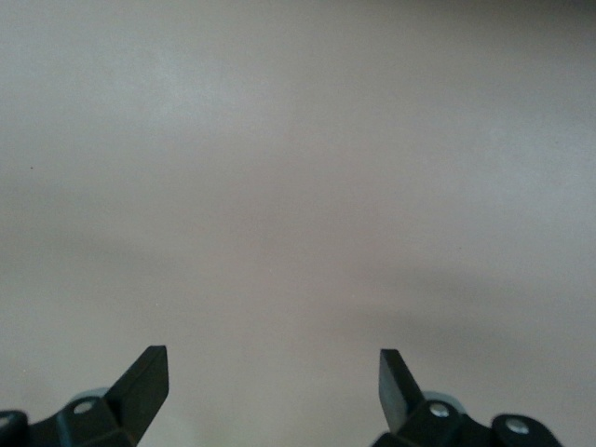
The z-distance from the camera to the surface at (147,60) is 519 millimetres.
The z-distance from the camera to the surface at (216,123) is 528 millimetres.
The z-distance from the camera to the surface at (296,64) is 508 millimetres.
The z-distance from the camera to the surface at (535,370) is 562 millimetres.
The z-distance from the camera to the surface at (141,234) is 564 millimetres.
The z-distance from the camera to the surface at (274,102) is 518 millimetres.
